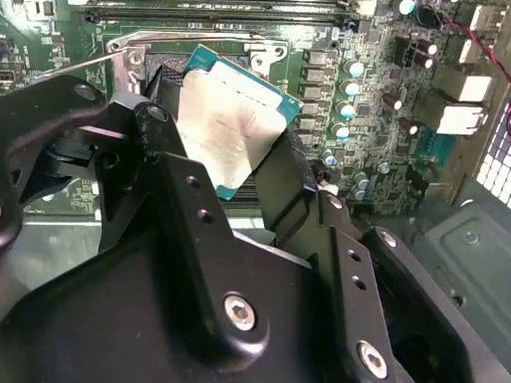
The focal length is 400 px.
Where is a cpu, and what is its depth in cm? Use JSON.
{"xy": [232, 127], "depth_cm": 15.1}
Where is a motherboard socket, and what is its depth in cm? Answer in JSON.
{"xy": [171, 75], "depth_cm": 14.4}
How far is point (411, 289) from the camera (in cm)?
10.1
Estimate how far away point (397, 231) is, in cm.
27.7
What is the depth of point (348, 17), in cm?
21.4
